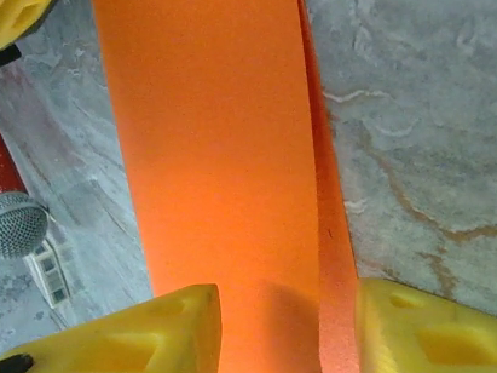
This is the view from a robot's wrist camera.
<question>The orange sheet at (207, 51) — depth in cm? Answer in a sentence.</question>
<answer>The camera is separated from the orange sheet by 11.1 cm.</answer>
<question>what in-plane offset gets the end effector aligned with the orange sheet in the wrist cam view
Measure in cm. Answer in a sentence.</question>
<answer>Depth aside, aligning with the orange sheet needs a move of 1.9 cm left and 4.0 cm up.</answer>
